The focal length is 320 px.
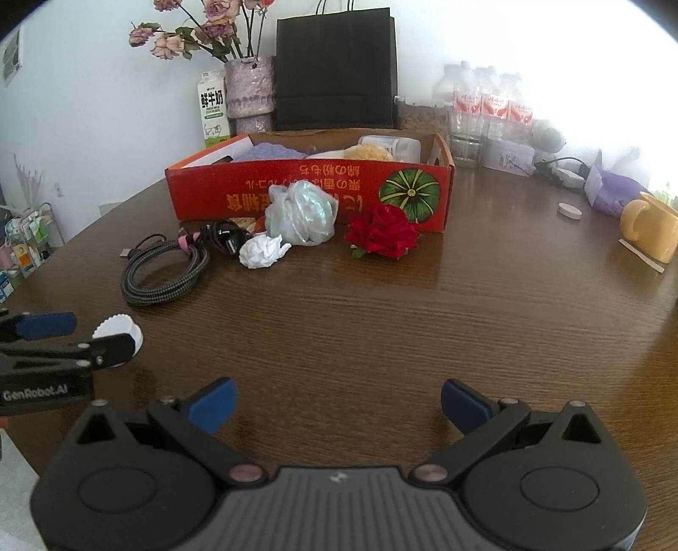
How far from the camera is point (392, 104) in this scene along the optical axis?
527 mm

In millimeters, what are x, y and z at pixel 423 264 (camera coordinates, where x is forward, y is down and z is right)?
(261, -35, 72)

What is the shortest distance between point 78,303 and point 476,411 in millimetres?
350

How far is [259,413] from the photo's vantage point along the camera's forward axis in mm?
158

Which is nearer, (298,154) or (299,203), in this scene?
(299,203)

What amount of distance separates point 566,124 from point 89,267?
37.29 inches

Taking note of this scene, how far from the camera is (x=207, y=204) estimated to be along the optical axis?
336 mm

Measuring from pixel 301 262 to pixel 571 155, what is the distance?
72.7cm

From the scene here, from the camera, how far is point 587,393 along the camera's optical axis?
0.488ft

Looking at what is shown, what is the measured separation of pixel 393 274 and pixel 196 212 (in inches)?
10.05

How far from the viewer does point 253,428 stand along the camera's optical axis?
0.150 m

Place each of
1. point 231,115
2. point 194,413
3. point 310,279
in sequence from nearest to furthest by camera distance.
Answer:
point 194,413 < point 310,279 < point 231,115

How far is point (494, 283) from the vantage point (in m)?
0.239

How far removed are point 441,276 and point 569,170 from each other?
0.624 m

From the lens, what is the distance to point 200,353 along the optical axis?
19.1 centimetres

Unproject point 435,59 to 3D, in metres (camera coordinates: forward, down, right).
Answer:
(0.522, -0.553, 0.215)

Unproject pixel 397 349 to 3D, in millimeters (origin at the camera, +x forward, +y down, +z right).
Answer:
(189, 27, 35)

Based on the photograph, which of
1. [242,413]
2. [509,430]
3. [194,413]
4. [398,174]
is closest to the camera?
[509,430]

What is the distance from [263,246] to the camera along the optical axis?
0.253 metres

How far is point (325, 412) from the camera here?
6.21 inches

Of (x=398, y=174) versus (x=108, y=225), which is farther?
(x=108, y=225)

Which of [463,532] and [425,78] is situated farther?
[425,78]

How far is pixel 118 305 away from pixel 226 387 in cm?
20.0
